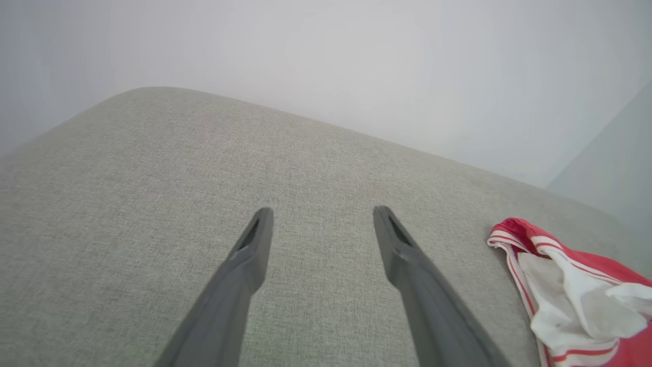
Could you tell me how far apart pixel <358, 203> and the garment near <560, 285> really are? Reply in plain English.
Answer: Measured point to point, pixel <358, 203> and the garment near <560, 285> are 0.198 m apart.
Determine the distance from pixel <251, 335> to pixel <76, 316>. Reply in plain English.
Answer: The real-world distance between pixel <251, 335> and pixel <76, 316> is approximately 0.101 m.
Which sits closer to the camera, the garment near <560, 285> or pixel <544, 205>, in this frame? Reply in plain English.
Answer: For the garment near <560, 285> versus pixel <544, 205>, closer to the camera is the garment near <560, 285>.
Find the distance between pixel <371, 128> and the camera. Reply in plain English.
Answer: In this image, the depth of pixel <371, 128> is roughly 0.619 m.
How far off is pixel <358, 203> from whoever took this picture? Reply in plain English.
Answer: The z-distance from the camera to pixel <358, 203> is 0.266 m.
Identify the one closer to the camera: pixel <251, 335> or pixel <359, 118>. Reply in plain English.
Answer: Looking at pixel <251, 335> and pixel <359, 118>, the camera sits closer to pixel <251, 335>.
